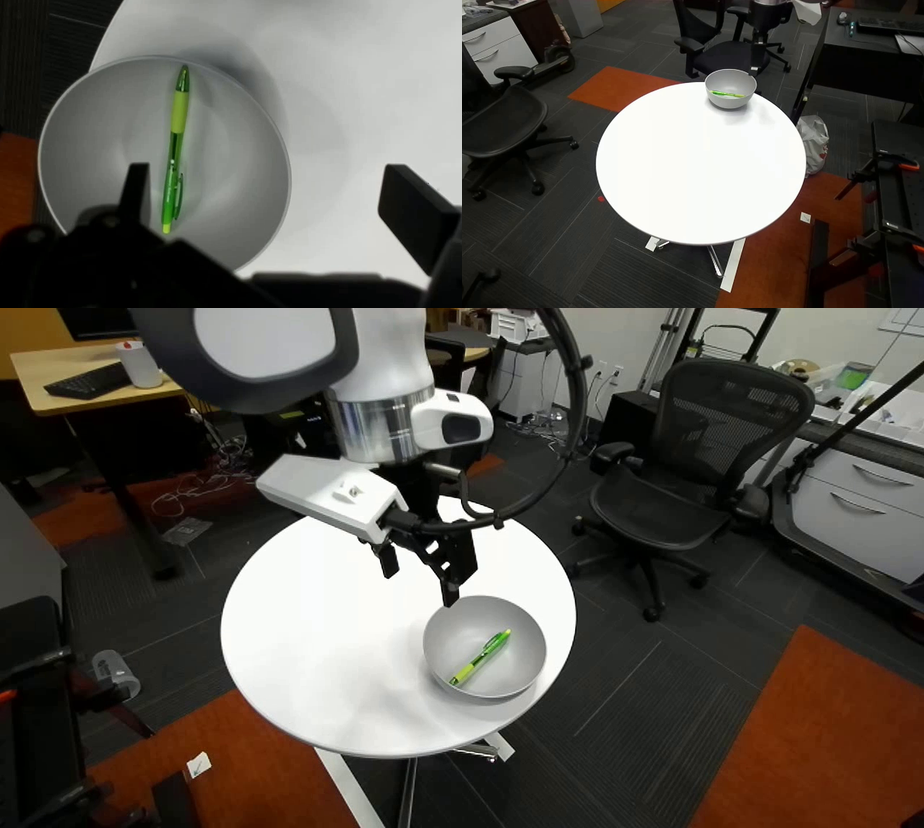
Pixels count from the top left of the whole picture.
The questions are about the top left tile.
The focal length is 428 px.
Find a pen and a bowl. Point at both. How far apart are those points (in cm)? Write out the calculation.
Pen: at (179, 112), depth ≈ 31.5 cm
Bowl: at (251, 182), depth ≈ 33.0 cm
Difference across the image ≈ 7.7 cm
Depth difference = 33.0 − 31.5 = 1.5 cm
Distance = √(difference across the image² + depth difference²) = √(7.7² + 1.5²) = 7.8 cm
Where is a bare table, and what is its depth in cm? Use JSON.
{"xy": [390, 65], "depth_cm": 30.2}
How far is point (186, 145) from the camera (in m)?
0.345
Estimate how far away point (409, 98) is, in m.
0.309
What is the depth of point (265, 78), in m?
0.319
